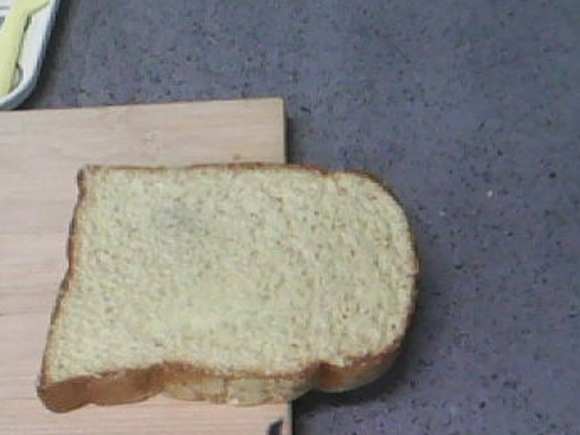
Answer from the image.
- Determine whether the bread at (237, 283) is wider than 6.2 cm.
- Yes
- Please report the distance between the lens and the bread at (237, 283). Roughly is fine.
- Roughly 0.32 m.
